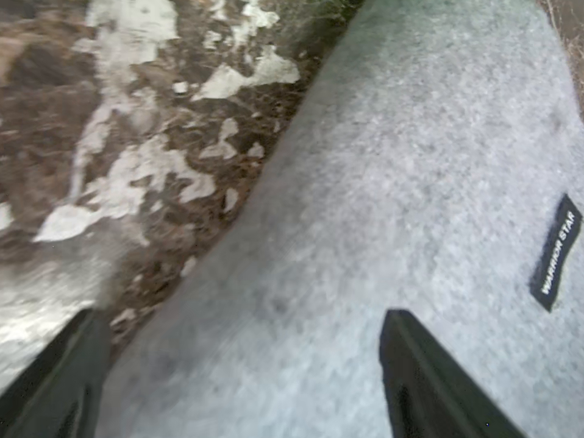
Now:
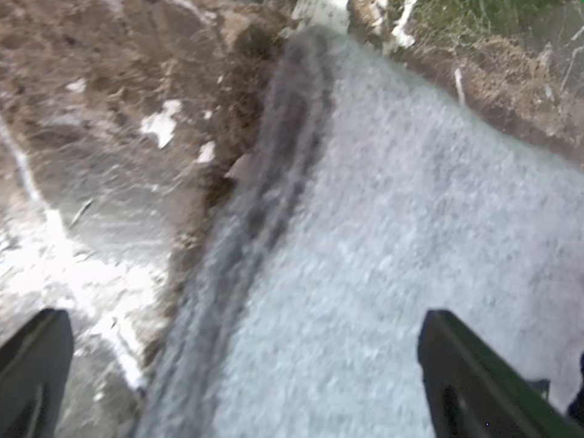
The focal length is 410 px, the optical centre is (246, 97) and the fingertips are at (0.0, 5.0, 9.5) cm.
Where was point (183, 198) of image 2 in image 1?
out of view
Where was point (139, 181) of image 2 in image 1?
out of view
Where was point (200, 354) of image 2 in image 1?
out of view
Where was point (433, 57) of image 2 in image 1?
[312, 30]
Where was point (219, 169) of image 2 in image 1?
[24, 233]
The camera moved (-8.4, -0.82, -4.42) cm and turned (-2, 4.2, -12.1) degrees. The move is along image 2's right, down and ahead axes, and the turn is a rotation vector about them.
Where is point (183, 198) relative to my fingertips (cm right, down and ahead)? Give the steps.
Match in image 1: out of view, so can't triangulate
Depth ≈ 17.7 cm
Right of the camera ≈ -2.7 cm
Down from the camera ≈ 4.1 cm
Offset = (right, down, depth) - fingertips = (-2.7, 4.1, 17.7) - (0.0, 5.0, 9.5) = (-2.7, -0.9, 8.2) cm
Would closing now pinch that exact spot? no
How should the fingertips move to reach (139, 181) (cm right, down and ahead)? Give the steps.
Match in image 1: out of view, so can't triangulate
Depth ≈ 16.8 cm
Right of the camera ≈ -4.3 cm
Down from the camera ≈ 3.2 cm
Offset = (right, down, depth) - fingertips = (-4.3, 3.2, 16.8) - (0.0, 5.0, 9.5) = (-4.3, -1.8, 7.3) cm
Would closing now pinch that exact spot? no
